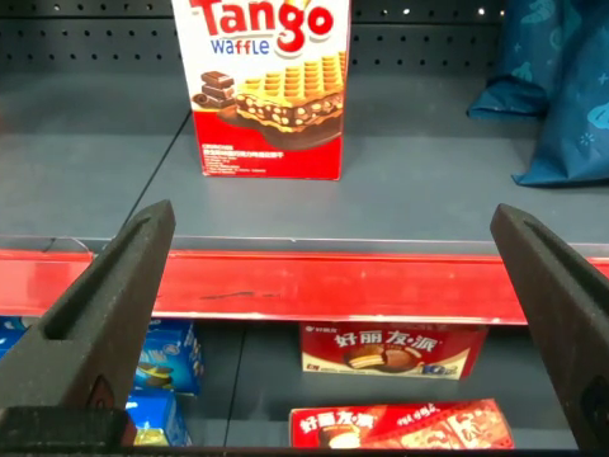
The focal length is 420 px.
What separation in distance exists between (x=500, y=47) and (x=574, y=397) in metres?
0.364

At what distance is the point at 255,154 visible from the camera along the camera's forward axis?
27.4cm

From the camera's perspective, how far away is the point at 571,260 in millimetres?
98

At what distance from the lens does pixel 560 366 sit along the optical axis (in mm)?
91

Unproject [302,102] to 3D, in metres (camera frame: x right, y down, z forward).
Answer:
(-0.001, -0.075, 0.250)

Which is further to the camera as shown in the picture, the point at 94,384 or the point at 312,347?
the point at 312,347

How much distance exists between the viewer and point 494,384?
619mm

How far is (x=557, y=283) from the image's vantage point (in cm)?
9.2

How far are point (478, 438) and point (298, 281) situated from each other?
352 mm

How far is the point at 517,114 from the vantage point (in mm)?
381

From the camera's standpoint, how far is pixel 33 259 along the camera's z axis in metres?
0.235

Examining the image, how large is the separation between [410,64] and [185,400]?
1.717 feet

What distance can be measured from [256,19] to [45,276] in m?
0.184

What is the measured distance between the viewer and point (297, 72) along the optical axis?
23.8 cm

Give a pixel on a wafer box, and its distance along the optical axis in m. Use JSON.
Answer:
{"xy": [264, 88], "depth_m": 0.244}

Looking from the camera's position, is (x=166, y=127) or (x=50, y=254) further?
(x=166, y=127)

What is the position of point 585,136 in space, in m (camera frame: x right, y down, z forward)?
(0.179, -0.059, 0.266)

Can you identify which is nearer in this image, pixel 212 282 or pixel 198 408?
pixel 212 282
